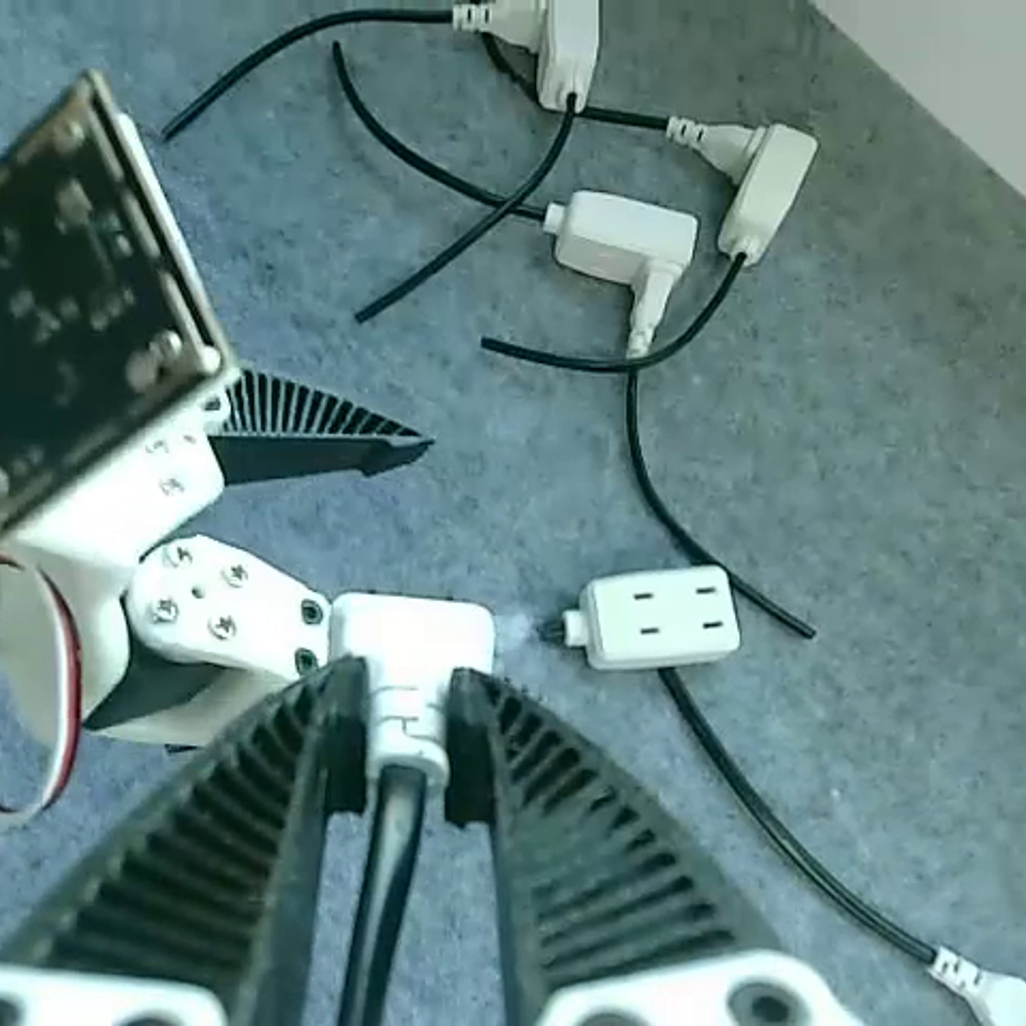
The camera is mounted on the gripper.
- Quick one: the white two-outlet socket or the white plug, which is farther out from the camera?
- Comparing the white plug with the white two-outlet socket, the object at greater depth is the white two-outlet socket.
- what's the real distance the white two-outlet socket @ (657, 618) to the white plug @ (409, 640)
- The estimated distance from the white plug to the white two-outlet socket is 193 millimetres.
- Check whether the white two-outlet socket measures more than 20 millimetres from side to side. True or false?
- True
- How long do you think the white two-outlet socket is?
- Judging from the image, the white two-outlet socket is about 57 millimetres long.
